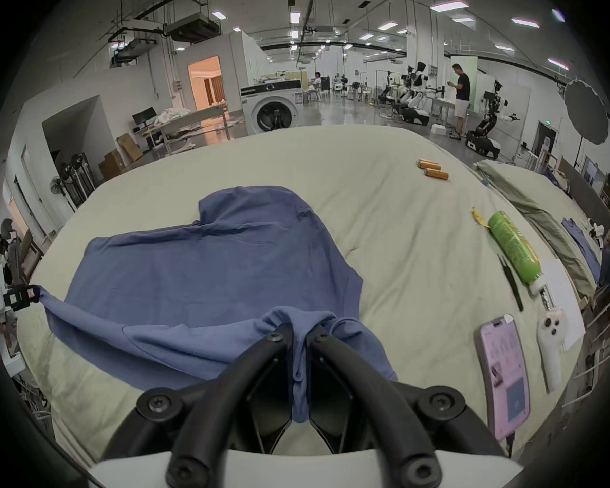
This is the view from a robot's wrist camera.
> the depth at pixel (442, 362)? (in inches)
The camera is 6.0 in from pixel (442, 362).
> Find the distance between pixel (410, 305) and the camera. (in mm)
That's 203 mm.
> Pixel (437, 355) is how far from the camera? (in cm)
Looks like 15.8 cm.
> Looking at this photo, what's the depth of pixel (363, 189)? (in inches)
It's 15.0 in away.
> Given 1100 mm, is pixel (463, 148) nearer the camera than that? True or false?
False
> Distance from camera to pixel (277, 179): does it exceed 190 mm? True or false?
True
